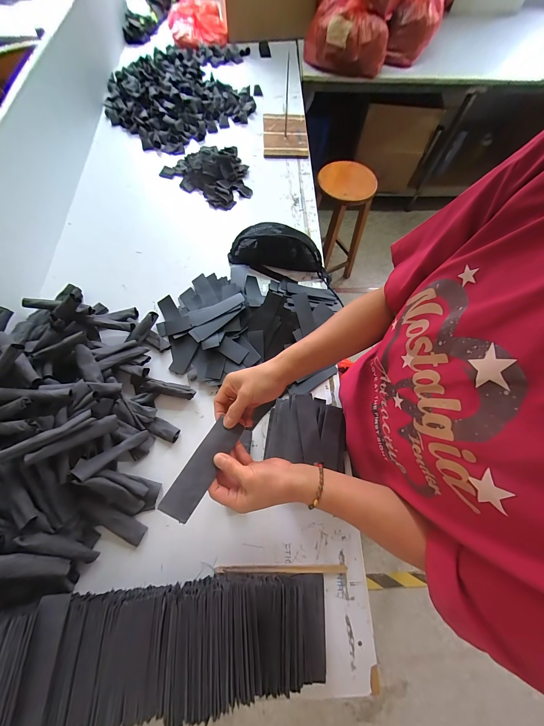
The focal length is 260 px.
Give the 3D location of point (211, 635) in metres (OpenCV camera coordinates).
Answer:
(-0.102, 0.455, 0.429)

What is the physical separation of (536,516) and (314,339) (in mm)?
302

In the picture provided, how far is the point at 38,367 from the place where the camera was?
57.2 cm

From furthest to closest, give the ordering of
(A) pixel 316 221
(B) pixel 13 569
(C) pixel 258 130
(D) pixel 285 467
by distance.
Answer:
(C) pixel 258 130 > (A) pixel 316 221 > (B) pixel 13 569 > (D) pixel 285 467

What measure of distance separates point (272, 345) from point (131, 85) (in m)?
1.334

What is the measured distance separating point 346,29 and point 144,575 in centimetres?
206.5

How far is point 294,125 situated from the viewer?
112.1 cm

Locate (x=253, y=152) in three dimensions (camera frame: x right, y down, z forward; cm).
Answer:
(-7.7, -89.1, 108.8)

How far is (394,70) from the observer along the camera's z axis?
4.170ft

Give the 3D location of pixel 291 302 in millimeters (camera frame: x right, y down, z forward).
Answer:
(57, -176, 746)

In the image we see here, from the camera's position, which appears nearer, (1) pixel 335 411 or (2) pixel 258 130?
(1) pixel 335 411

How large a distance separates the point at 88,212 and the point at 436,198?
7.559 feet

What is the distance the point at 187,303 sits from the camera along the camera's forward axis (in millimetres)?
766

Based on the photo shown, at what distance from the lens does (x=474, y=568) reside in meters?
0.242

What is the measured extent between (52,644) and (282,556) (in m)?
0.396

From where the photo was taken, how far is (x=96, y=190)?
1.016 m

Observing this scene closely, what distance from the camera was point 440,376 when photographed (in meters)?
0.261

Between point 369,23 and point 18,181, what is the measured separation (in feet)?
5.186

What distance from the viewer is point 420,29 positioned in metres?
1.230

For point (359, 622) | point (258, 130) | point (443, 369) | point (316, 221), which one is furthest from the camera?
point (258, 130)

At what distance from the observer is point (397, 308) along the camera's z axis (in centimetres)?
37.9

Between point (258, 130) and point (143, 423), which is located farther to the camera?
point (258, 130)

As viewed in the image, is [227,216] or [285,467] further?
[227,216]
